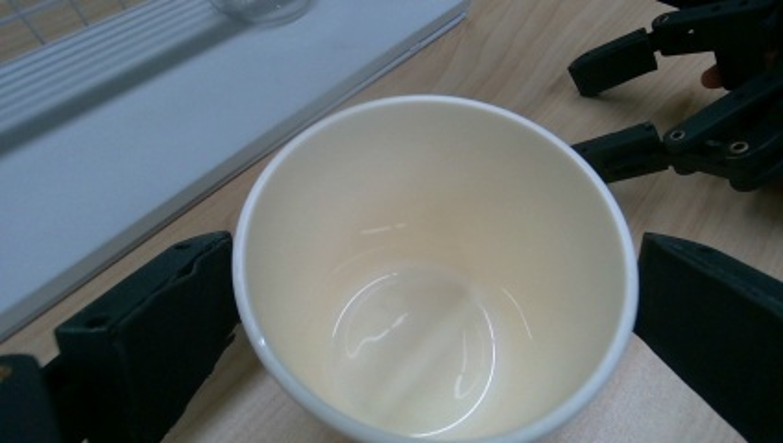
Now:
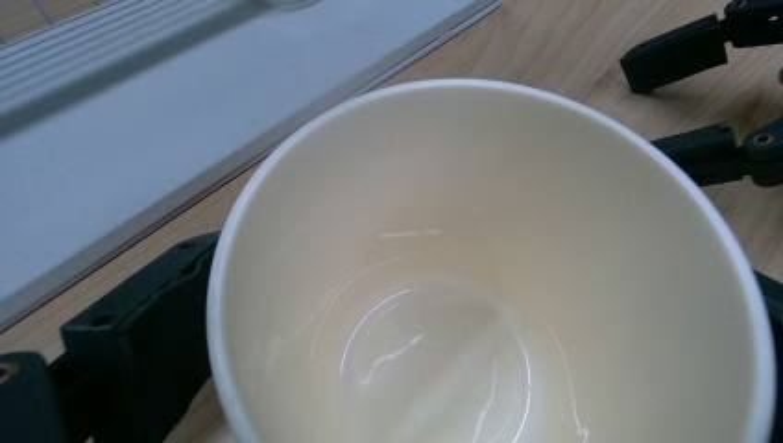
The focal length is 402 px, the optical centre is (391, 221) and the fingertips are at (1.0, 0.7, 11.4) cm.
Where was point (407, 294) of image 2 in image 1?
[387, 279]
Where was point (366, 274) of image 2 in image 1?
[351, 260]
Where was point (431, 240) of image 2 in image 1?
[405, 232]
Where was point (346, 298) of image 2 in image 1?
[334, 281]
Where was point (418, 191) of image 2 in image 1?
[392, 186]
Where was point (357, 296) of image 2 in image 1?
[344, 279]
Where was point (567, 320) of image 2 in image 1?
[522, 291]
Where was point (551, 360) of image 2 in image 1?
[511, 326]
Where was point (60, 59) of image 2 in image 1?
[55, 78]
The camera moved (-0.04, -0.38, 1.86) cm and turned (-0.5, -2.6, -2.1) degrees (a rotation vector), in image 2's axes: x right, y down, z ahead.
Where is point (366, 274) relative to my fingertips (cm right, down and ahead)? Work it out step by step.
Match in image 1: (351, 260)
Lens distortion: small
Corrected for the turn = (351, 260) rotated by (0.5, 2.6, 2.1) degrees = (368, 255)
Parallax in y = 255 - 274 = -19 px
Pixels from centre = 255 - 221 = 34 px
Depth = (focal length * move down - pixels from centre * move ahead) / parallax = (402 * (-0.38) - 34 * 1.86) / (-19) = (-152.76 - 63.24) / (-19) = -216 / (-19) = 11.4 cm
Right of the camera = (x - centre x) * depth / focal length = (366 - 391) * 11.4 / 402 = -0.7 cm
Down from the camera = (y - centre y) * depth / focal length = (274 - 221) * 11.4 / 402 = 1.5 cm
From the fingertips = (right, down, depth) - fingertips = (-0.7, 1.5, 11.4) - (1.0, 0.7, 11.4) = (-1.7, 0.8, 0.0) cm
Is that point where the fingertips would close? yes
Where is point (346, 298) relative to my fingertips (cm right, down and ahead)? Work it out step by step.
Match in image 1: (334, 281)
Lens distortion: small
Corrected for the turn = (334, 281) rotated by (0.5, 2.6, 2.1) degrees = (350, 275)
Parallax in y = 275 - 298 = -23 px
Pixels from centre = 275 - 221 = 54 px
Depth = (focal length * move down - pixels from centre * move ahead) / parallax = (402 * (-0.38) - 54 * 1.86) / (-23) = (-152.76 - 100.44) / (-23) = -253.2 / (-23) = 11.0 cm
Right of the camera = (x - centre x) * depth / focal length = (346 - 391) * 11.0 / 402 = -1.2 cm
Down from the camera = (y - centre y) * depth / focal length = (298 - 221) * 11.0 / 402 = 2.1 cm
From the fingertips = (right, down, depth) - fingertips = (-1.2, 2.1, 11.0) - (1.0, 0.7, 11.4) = (-2.2, 1.4, -0.4) cm
Is that point where the fingertips would close? maybe
